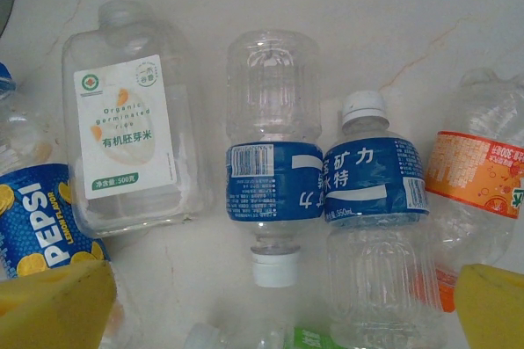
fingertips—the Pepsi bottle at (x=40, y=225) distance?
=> Roughly 19.2 cm
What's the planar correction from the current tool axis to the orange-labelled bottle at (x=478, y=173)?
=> Right: 11.7 cm, down: 3.0 cm
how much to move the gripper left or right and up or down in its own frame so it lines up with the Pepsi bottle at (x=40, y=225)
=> Left: 15.1 cm, down: 6.2 cm
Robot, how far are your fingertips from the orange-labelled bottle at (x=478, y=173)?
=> Roughly 16.3 cm
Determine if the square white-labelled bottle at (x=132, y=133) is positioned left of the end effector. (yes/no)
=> Yes
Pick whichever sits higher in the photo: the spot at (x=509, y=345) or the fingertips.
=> The fingertips
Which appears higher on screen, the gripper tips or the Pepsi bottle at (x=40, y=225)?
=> The Pepsi bottle at (x=40, y=225)
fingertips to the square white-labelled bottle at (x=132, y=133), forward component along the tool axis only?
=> Roughly 13.4 cm
